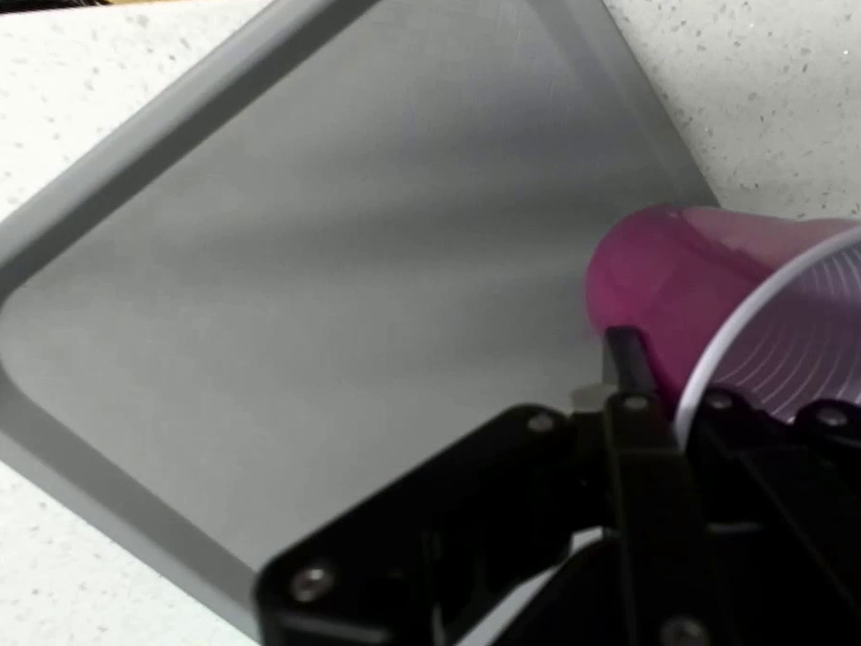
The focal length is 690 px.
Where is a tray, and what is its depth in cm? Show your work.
Pixel: (271, 299)
Edge pixels: (58, 497), (622, 39)
Apparent span = sqrt((622 - 58)^2 + (497 - 39)^2) = 727 px
Actual span: about 30.1 cm
Distance from the camera = focal length * actual span / apparent span = 690 * 30.1 / 727 = 28.6 cm
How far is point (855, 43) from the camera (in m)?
0.285
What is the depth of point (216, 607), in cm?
33.3
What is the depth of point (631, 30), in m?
0.270
